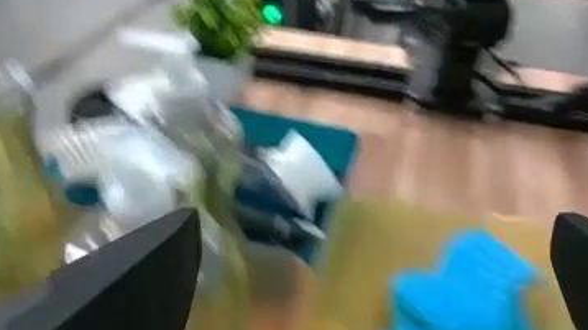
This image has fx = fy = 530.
**Question:** How far away is the soap bottle at x=15, y=214 from the hand's fingertips?
Options: 67.2 cm | 284.3 cm | 32.7 cm | 138.2 cm
**Answer:** 32.7 cm

